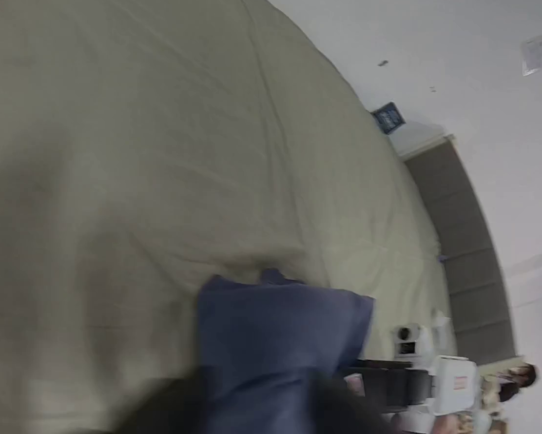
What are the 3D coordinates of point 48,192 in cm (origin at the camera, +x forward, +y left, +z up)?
(13.4, 13.5, 2.0)

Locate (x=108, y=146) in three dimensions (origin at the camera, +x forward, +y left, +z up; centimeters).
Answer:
(17.7, 11.7, 5.5)

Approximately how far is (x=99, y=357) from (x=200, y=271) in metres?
0.10

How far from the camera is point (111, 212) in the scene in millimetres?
163

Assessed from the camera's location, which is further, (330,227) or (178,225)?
(330,227)

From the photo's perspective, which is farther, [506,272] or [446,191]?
[446,191]

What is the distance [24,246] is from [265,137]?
0.28 metres

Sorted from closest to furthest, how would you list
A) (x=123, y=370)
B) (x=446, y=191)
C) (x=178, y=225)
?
(x=123, y=370)
(x=178, y=225)
(x=446, y=191)

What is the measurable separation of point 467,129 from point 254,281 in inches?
65.32

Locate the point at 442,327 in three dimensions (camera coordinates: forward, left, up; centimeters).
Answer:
(78.3, -59.7, -36.0)

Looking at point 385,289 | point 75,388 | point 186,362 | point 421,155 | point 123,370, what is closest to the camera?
point 75,388

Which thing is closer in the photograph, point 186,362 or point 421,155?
point 186,362

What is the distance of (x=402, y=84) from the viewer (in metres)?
1.11

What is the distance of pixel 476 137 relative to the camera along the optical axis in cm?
133.5

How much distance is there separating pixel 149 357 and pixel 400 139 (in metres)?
1.59

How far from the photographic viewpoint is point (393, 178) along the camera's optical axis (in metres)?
0.93

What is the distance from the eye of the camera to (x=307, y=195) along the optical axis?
0.37 meters

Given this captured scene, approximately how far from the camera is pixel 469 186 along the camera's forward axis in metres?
1.12

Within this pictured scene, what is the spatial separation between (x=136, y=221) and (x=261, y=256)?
11.9 centimetres

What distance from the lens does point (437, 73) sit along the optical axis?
3.397 feet

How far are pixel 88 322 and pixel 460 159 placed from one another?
157.4cm

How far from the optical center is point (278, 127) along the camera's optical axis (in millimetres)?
378

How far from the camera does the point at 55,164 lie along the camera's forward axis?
142 mm
